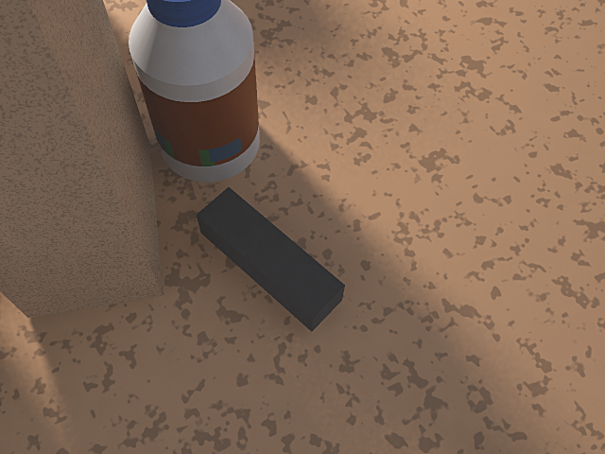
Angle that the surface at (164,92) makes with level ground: 90°
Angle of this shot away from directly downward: 28°
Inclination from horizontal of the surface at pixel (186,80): 60°
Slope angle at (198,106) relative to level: 90°
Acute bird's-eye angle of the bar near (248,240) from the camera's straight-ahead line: 49°
